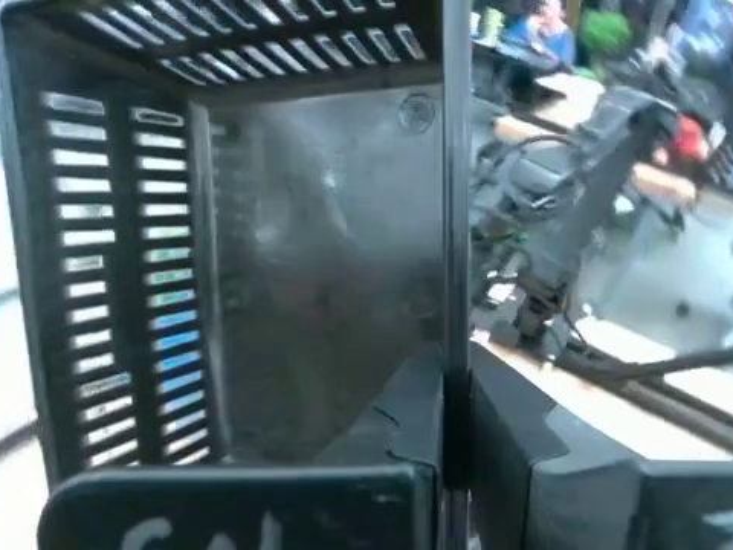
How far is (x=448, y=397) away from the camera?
0.289ft

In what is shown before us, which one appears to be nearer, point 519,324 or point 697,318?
point 519,324

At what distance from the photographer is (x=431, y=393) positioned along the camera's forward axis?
79 mm

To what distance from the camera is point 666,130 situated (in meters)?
0.60

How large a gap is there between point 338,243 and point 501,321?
642 mm

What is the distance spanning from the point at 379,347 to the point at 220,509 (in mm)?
130

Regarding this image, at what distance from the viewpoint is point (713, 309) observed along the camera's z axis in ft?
6.67

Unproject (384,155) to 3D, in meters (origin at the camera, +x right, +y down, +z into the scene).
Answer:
(0.006, -0.038, 0.158)

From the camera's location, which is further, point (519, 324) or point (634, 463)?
point (519, 324)

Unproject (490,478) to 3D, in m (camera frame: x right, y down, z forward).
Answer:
(0.019, 0.031, 0.073)

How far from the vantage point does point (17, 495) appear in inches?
19.04

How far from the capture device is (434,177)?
0.15 meters

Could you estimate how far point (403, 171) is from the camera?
0.512 feet

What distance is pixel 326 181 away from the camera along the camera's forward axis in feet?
0.54

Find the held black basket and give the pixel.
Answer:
[243,243]

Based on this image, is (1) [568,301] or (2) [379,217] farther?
(1) [568,301]

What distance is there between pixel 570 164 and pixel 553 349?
297 millimetres

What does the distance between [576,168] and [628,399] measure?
14.81 inches
